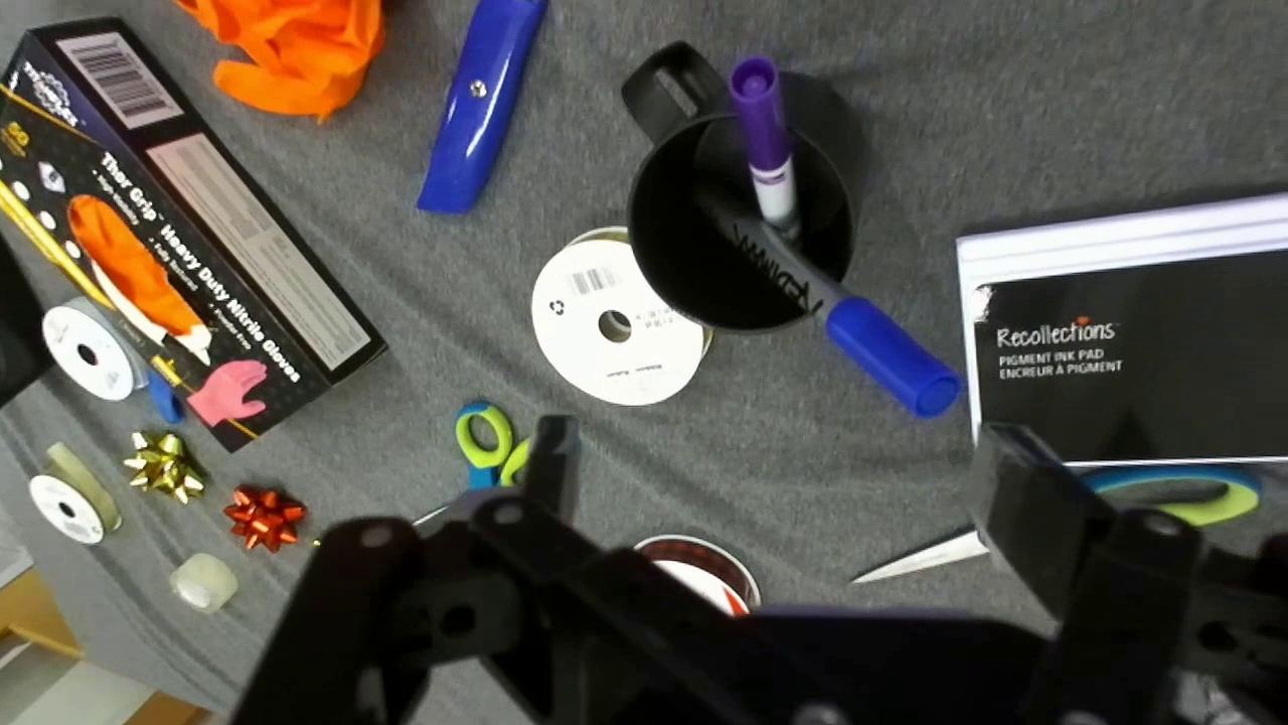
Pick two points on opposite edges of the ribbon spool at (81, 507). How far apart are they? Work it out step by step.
True span ≈ 8.4 cm
Edges: (44, 470), (106, 532)
Span in the image = √((106 − 44)² + (532 − 470)²) = 88 px
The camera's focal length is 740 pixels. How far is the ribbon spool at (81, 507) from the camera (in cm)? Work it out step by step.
Distance = focal length × true span ÷ span in the image = 740 × 8.4 ÷ 88 = 70.6 cm
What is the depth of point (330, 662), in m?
0.084
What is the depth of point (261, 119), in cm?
44.4
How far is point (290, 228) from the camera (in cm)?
47.6
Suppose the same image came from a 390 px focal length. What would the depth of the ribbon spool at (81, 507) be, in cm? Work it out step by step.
Distance = focal length × true span ÷ span in the image = 390 × 8.4 ÷ 88 = 37.2 cm
